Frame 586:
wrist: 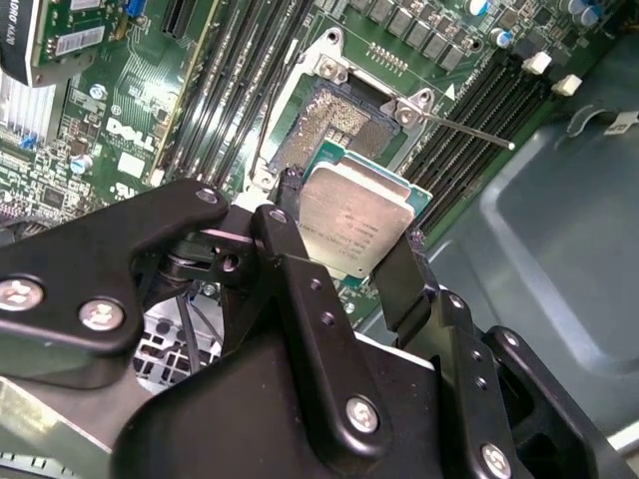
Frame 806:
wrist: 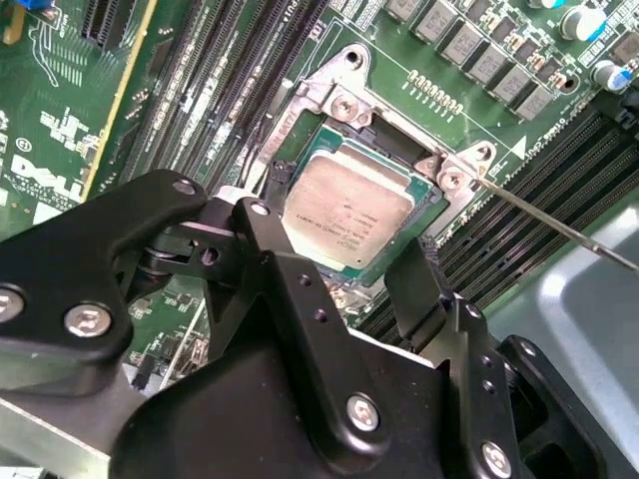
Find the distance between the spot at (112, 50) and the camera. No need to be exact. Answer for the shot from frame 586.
Looks like 19 cm.
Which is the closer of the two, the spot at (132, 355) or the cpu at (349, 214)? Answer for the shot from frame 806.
The cpu at (349, 214) is closer.
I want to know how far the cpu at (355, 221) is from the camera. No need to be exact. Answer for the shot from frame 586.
I'd say 15 cm.
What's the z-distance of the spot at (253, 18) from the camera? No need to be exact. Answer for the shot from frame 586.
The camera is 18 cm from the spot at (253, 18).
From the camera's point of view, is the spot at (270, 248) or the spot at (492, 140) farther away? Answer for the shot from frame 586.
the spot at (492, 140)
